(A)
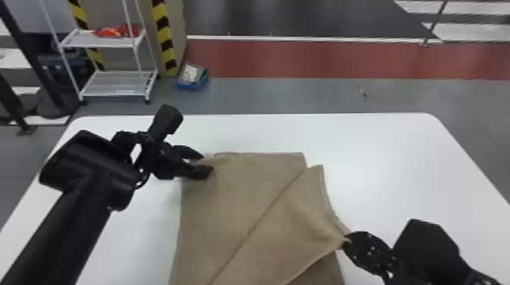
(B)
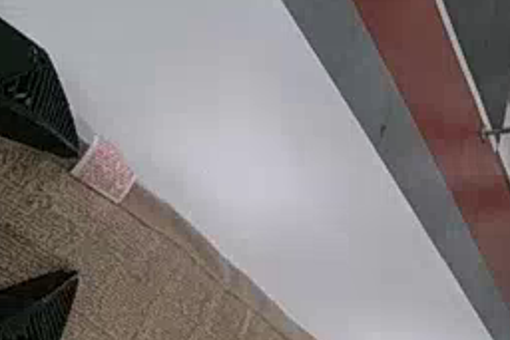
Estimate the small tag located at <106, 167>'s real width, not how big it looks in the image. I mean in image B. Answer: 26 mm
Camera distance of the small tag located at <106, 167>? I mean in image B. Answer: 202 mm
